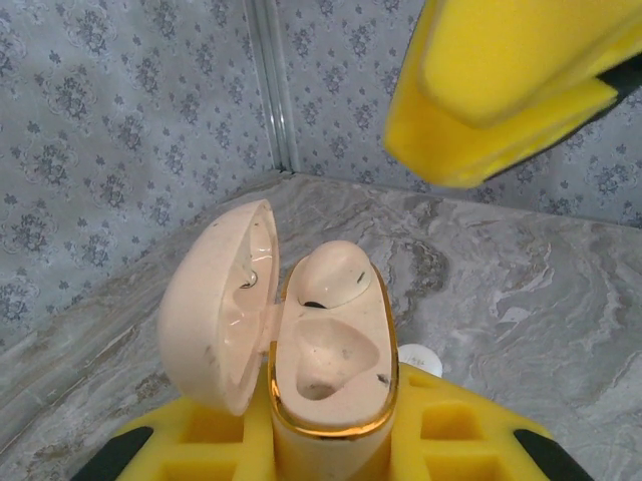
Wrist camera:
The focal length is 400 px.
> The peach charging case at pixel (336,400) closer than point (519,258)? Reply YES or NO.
YES
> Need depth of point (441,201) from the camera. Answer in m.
Around 0.64 m
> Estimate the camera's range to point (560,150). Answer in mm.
Around 594 mm
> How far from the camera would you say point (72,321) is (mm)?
Around 483 mm
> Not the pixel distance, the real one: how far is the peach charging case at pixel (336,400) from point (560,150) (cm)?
Around 66 cm
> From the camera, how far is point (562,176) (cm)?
Around 61 cm
